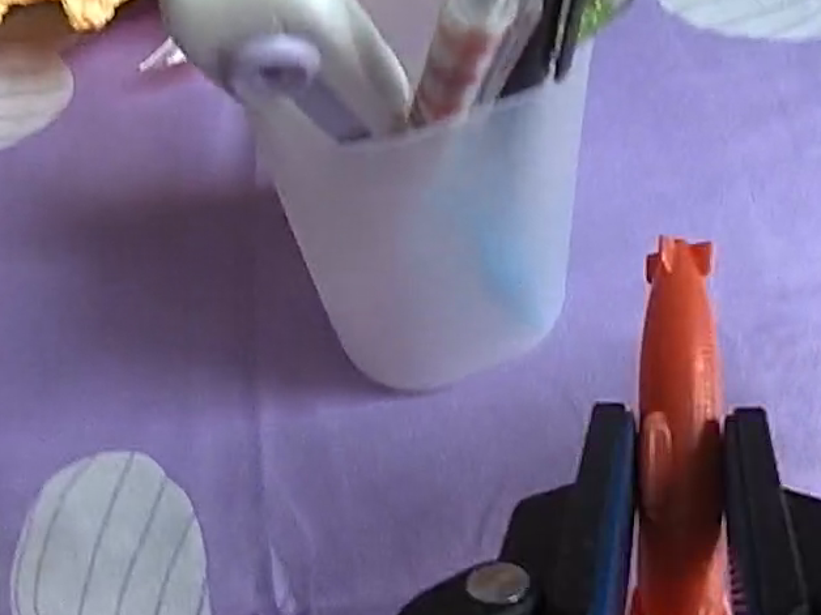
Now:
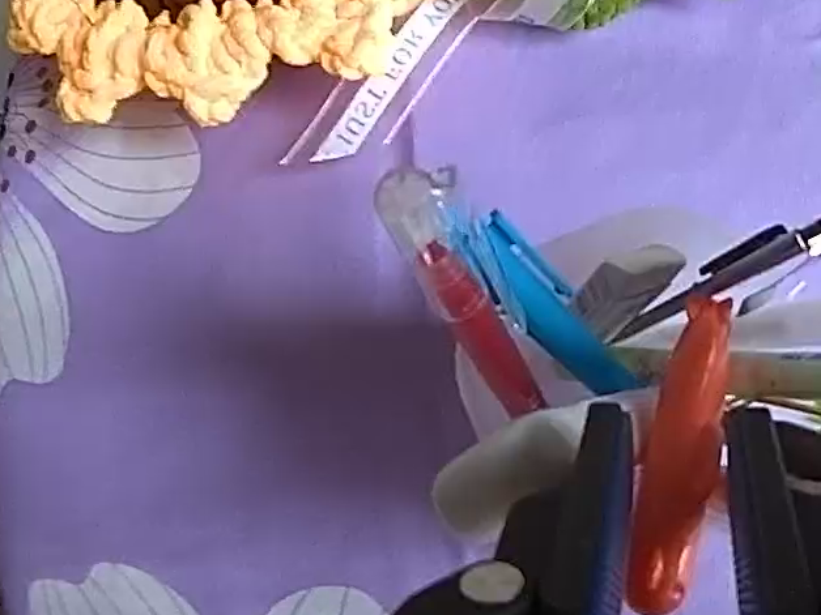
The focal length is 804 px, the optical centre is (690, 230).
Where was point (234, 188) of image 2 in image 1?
[99, 106]
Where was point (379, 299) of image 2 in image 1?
[211, 178]
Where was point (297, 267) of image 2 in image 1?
[140, 159]
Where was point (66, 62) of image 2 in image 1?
out of view
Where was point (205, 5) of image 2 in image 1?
out of view
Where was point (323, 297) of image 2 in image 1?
[159, 180]
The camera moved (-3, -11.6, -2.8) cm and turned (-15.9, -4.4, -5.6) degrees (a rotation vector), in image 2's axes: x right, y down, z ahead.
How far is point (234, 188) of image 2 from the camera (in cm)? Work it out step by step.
Same point in image 1: (99, 106)
Lens distortion: too large to triangulate
Depth ~ 25.4 cm
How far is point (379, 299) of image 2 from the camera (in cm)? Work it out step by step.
Same point in image 1: (211, 178)
Lens distortion: too large to triangulate
Depth ~ 24.9 cm
